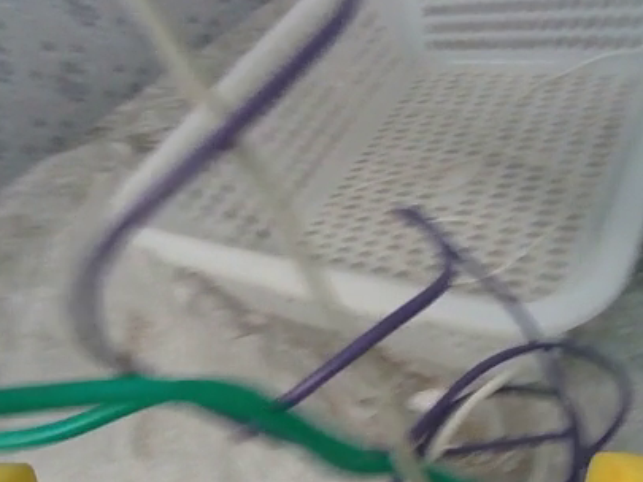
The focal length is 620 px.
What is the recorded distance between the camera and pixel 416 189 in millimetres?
423

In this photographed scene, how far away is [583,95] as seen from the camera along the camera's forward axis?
0.437 metres

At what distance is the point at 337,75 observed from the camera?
47.0 cm

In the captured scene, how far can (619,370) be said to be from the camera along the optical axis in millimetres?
295

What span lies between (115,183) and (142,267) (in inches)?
5.45

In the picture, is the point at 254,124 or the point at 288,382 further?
the point at 254,124

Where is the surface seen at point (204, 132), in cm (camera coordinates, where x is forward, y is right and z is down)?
(38.1, -7.2, -6.7)

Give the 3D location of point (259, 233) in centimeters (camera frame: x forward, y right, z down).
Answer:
(41.5, -4.2, -0.5)

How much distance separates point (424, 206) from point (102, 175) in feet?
1.108

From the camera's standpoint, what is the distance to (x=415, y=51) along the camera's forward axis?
1.730 feet

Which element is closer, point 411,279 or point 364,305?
point 364,305

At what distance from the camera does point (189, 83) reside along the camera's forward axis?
67.0 centimetres

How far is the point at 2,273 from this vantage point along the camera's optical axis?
0.527 metres

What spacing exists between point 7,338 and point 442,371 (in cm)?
33.1

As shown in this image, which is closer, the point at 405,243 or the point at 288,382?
the point at 288,382

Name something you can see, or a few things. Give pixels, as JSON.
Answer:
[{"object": "cables", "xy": [510, 441]}, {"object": "green wire", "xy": [111, 405]}]

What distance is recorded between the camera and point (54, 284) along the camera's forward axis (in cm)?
49.1

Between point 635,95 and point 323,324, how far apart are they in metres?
0.262
